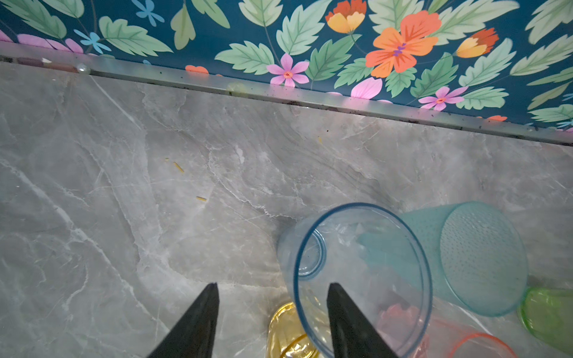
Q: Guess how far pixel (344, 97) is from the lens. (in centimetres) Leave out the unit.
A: 32.1
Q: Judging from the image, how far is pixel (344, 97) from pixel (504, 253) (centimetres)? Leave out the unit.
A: 25.1
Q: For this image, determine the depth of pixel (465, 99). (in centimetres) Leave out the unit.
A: 31.2
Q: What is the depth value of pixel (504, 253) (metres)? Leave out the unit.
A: 0.157
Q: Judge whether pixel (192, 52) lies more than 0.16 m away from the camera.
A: Yes.
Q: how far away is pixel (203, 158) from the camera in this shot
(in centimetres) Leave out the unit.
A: 25.5
